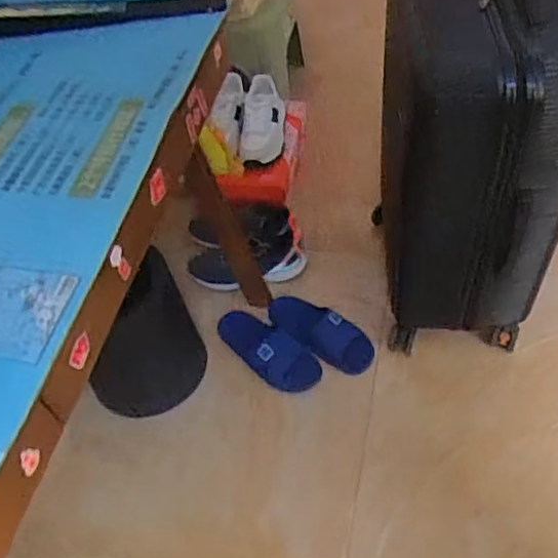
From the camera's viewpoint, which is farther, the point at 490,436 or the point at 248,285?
the point at 248,285

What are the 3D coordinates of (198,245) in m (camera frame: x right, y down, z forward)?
(-0.190, -0.079, 1.553)

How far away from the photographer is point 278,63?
184.2cm

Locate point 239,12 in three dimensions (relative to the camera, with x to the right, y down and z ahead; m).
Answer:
(-0.093, -0.641, 1.567)

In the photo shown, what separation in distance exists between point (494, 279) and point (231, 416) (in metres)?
0.627

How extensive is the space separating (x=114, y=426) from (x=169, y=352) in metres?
0.183

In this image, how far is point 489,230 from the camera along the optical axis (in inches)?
44.74

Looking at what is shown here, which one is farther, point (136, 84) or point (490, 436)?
point (490, 436)

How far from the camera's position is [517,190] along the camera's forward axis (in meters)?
1.049

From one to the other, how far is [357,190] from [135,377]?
98.6 centimetres

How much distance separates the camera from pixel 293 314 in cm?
146.1

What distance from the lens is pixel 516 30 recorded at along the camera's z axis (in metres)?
0.942

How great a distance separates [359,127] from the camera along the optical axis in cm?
226.3

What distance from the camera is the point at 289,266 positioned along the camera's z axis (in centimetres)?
153.3

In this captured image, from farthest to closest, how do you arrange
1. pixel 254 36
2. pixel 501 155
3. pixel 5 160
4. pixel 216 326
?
pixel 254 36 > pixel 216 326 > pixel 501 155 > pixel 5 160

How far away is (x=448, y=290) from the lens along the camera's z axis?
125.6cm

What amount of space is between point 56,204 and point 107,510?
75.0cm

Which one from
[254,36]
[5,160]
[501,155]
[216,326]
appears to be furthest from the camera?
[254,36]

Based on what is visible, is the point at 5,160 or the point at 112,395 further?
the point at 112,395

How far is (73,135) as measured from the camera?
2.346 feet

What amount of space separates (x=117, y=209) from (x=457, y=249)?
71.6 cm

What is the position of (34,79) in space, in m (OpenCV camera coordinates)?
(-0.288, -0.236, 0.794)

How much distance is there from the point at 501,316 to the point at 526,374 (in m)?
0.166
